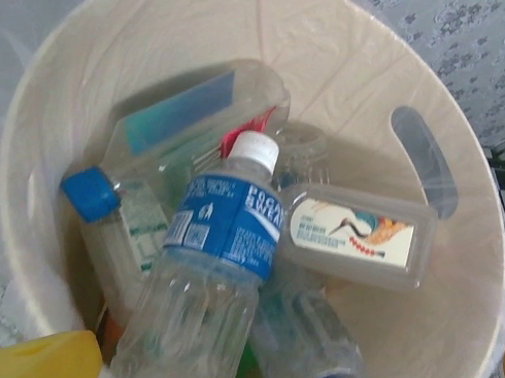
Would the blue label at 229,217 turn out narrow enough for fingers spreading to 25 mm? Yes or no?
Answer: no
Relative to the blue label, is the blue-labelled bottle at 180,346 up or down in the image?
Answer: down
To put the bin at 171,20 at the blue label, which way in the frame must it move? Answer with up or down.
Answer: down
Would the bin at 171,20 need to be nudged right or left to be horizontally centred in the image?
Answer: right
